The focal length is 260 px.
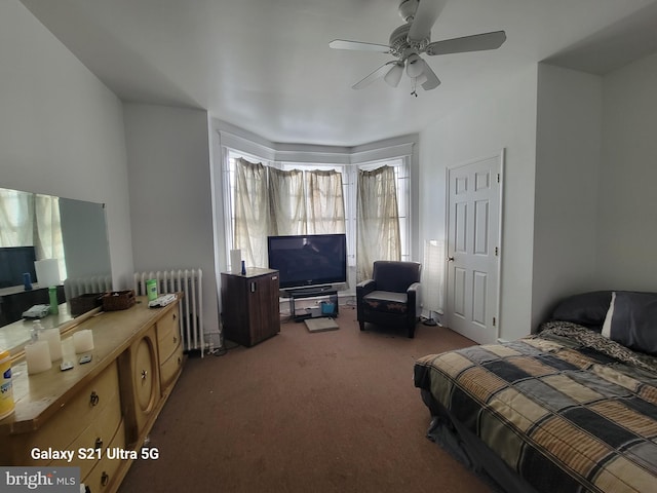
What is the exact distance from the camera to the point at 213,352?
280 cm

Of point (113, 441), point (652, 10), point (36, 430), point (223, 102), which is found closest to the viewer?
point (36, 430)

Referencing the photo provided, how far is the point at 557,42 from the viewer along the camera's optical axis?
74.7 inches

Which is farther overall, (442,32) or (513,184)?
(513,184)

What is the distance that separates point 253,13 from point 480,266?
2.98m

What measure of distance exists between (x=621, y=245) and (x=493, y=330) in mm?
1310

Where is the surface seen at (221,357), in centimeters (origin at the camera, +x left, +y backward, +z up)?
(114, -271, -118)

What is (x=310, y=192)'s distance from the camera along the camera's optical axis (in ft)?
13.6

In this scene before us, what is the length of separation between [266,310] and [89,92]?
2.53 m

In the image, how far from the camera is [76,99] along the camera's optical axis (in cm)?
187

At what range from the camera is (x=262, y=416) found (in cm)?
187

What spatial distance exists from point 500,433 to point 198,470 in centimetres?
162

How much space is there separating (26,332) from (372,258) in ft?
12.1

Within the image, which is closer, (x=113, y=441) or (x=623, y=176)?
(x=113, y=441)

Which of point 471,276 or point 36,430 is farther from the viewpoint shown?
point 471,276

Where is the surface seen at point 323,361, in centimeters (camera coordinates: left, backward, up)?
(5, -263, -118)

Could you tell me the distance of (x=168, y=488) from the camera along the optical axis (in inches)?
53.4

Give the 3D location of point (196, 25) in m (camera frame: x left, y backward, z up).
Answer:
(0.84, -1.63, 1.41)

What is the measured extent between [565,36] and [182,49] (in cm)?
276

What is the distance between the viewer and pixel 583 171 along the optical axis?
2.35m

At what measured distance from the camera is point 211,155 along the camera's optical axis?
294cm

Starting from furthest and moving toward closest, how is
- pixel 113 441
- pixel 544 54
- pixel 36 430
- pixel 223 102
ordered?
1. pixel 223 102
2. pixel 544 54
3. pixel 113 441
4. pixel 36 430

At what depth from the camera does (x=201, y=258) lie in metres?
2.81
